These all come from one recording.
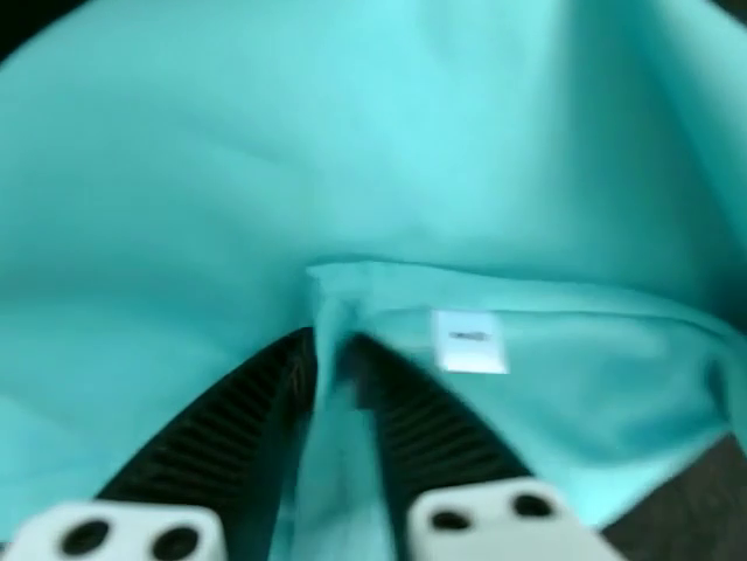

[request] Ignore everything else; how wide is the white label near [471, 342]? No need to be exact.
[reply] ~2 cm
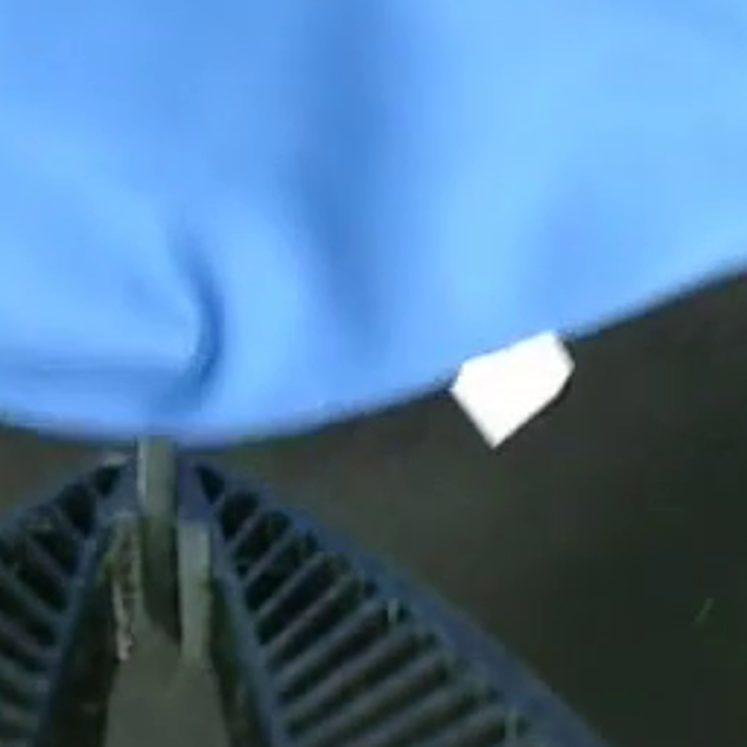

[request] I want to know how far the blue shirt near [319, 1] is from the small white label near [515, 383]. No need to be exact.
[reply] ~6 cm
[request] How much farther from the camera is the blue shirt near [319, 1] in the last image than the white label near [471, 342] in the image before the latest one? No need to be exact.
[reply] 3 cm
